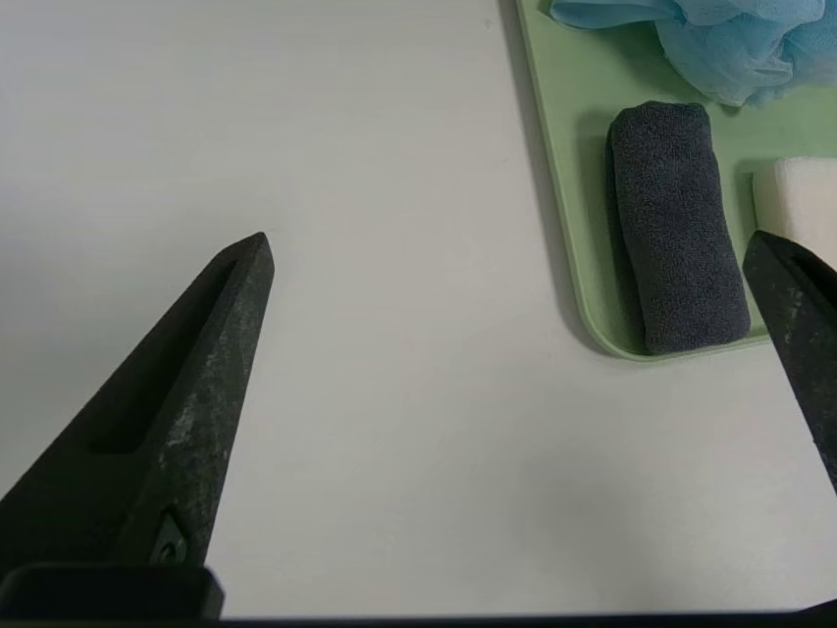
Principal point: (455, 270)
[request] quick one: x, y, z of the white soap bar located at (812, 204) from the camera in m? axes x right, y down, z forward.
[reply] (0.197, -0.036, 0.347)
